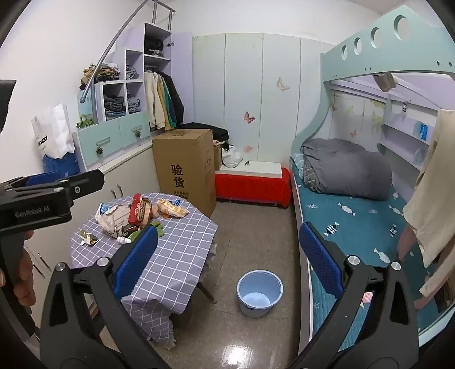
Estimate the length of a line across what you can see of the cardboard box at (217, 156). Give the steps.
True size: about 24.9 cm
Edges: (217, 146), (218, 170)
Apparent size = sqrt((218 - 217)^2 + (170 - 146)^2) = 24 px
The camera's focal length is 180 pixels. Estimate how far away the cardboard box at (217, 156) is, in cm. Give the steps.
Distance from the camera = focal length * true size / apparent size = 180 * 24.9 / 24 = 186.8 cm
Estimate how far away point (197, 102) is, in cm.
184.7
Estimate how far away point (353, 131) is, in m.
1.568
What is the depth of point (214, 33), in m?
1.453
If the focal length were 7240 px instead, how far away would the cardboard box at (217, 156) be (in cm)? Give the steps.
Distance from the camera = focal length * true size / apparent size = 7240 * 24.9 / 24 = 7511.5 cm
